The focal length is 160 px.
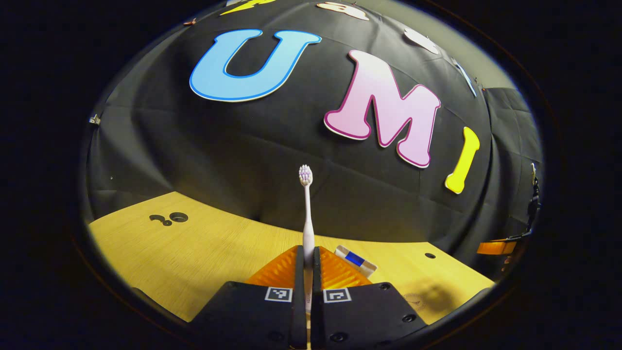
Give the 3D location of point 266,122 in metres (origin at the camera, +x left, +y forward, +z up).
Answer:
(0.091, 0.301, 0.137)

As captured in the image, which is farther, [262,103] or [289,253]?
[262,103]

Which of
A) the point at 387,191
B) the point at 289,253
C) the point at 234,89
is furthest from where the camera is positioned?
the point at 387,191

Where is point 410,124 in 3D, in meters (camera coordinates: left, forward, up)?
(-0.266, 0.324, 0.163)

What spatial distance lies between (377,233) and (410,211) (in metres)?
0.135

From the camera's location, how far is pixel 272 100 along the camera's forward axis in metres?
0.286

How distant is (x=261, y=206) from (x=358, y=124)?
0.327m

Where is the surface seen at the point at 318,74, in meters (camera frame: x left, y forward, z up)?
(-0.020, 0.272, 0.266)

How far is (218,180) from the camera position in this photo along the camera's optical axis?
0.342 meters

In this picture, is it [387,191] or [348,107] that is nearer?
[348,107]

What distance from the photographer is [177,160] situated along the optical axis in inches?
11.90

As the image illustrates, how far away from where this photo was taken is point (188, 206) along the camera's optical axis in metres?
0.333

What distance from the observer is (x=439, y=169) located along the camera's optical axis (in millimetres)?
374

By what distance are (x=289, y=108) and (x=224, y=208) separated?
0.339m

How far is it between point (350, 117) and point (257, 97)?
20.7 cm

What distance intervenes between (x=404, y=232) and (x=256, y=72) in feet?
2.266

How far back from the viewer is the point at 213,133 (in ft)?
0.975

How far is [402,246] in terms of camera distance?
455 mm

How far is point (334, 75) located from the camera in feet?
0.902

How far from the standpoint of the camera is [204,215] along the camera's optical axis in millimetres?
331

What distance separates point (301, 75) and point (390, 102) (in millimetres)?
223

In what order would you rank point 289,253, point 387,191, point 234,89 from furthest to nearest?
point 387,191, point 234,89, point 289,253
